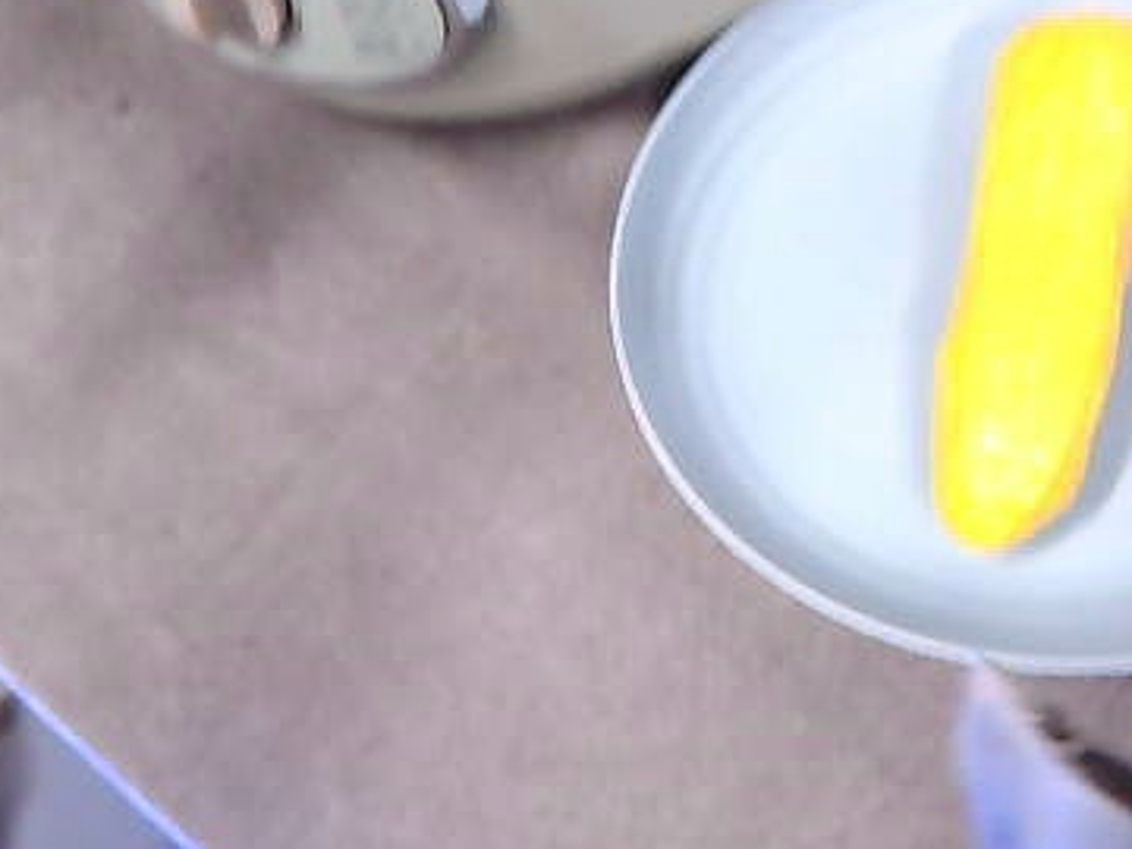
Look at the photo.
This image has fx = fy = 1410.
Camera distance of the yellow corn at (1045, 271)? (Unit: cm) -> 31.4 centimetres.
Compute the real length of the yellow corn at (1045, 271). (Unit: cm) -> 12.7 centimetres.
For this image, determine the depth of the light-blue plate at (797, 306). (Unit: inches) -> 14.2 inches.
